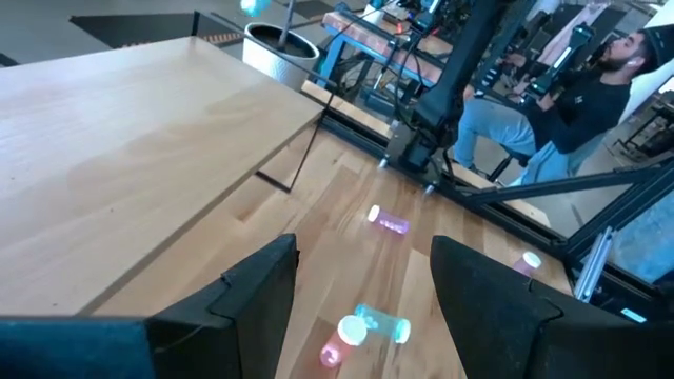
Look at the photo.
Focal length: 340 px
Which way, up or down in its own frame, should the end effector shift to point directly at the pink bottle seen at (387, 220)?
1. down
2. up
1. down
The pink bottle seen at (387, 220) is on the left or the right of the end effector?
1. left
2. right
2. right
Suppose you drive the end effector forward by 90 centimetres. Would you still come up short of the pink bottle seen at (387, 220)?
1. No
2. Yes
1. No
